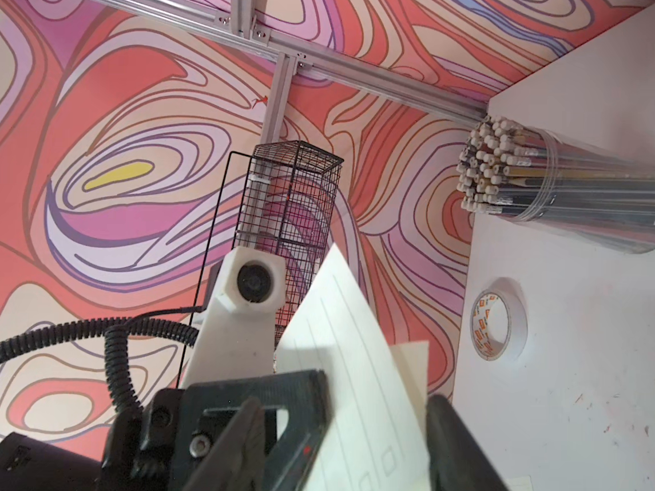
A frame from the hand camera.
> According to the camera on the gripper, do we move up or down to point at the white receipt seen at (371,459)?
Down.
